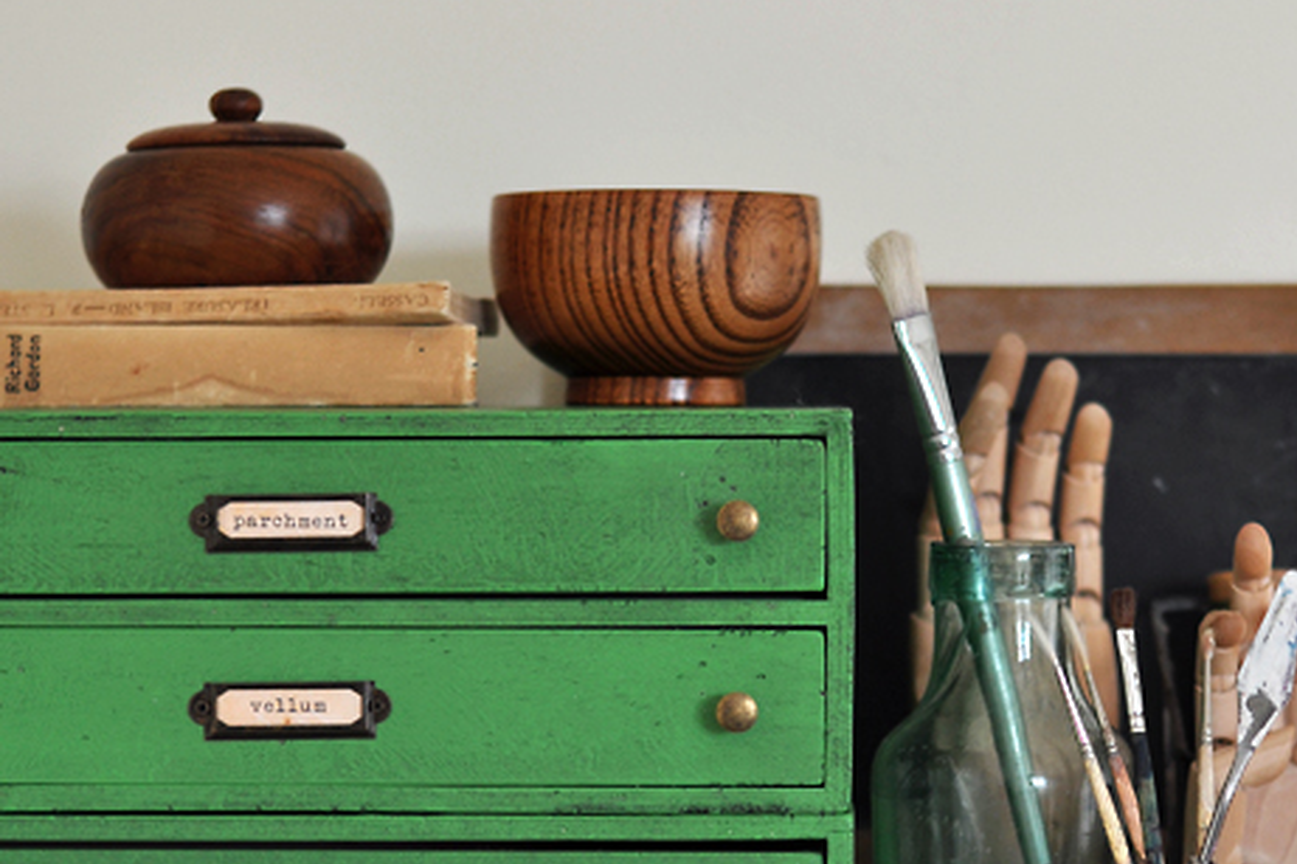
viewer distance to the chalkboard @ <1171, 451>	137 cm
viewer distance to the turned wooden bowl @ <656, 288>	117 cm
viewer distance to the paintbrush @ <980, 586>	119 cm
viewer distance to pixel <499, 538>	115 cm
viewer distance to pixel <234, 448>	115 cm
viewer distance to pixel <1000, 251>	137 cm
